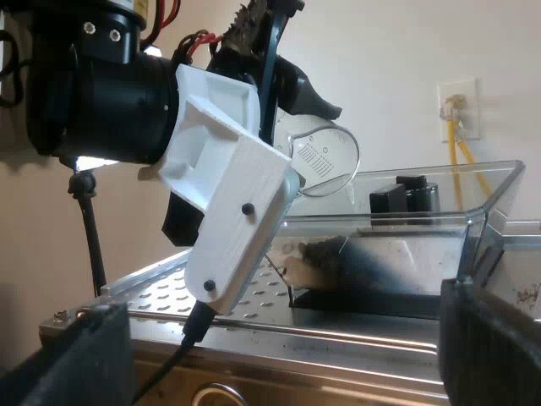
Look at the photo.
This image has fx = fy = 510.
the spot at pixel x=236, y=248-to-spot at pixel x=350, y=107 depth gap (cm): 88.1
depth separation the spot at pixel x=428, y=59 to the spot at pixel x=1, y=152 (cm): 71.0
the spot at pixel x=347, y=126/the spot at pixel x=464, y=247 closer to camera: spot at pixel x=464, y=247
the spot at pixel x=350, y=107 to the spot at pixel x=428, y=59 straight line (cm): 18.3
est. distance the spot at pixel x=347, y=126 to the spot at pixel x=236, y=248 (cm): 93.2
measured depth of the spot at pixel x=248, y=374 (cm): 25.7
